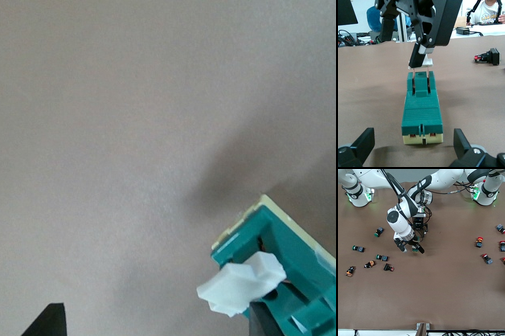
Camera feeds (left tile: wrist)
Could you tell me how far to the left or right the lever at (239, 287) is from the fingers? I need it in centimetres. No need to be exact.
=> 4 to the right
